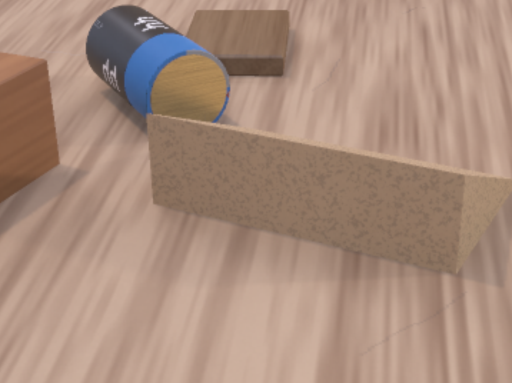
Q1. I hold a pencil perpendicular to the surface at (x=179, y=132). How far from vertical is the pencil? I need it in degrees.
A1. Approx. 90 degrees

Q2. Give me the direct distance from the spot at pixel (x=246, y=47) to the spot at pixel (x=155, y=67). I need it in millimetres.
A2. Approx. 66mm

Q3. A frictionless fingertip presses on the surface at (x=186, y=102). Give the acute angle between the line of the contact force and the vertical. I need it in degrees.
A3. Approx. 90 degrees

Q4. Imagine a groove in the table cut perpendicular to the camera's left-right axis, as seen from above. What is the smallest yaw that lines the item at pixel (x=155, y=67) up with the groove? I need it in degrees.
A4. Approx. 27 degrees

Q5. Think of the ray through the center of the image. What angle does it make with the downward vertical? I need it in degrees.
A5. Approx. 63 degrees

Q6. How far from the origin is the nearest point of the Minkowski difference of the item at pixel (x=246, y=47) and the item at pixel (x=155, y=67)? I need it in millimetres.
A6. Approx. 5mm

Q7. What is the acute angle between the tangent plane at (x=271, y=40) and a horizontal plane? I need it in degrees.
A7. Approx. 0 degrees

